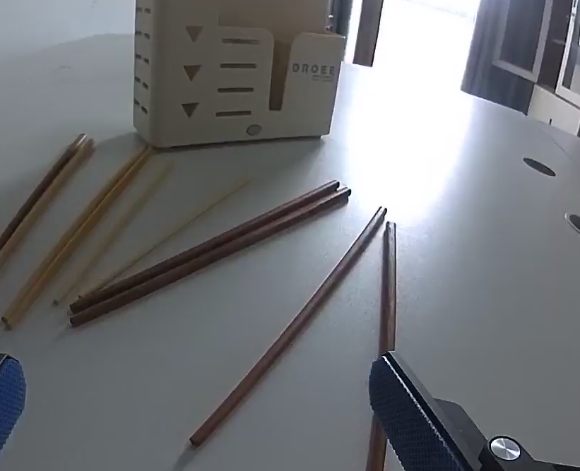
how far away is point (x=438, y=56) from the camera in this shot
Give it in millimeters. Around 3050 millimeters
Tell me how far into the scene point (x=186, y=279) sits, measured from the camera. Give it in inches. Around 8.9 inches
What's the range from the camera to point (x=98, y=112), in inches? Around 17.2 inches
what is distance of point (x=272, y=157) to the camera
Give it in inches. Around 15.3 inches
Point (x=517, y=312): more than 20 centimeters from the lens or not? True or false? True
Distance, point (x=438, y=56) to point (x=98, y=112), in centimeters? Around 321.0 centimeters
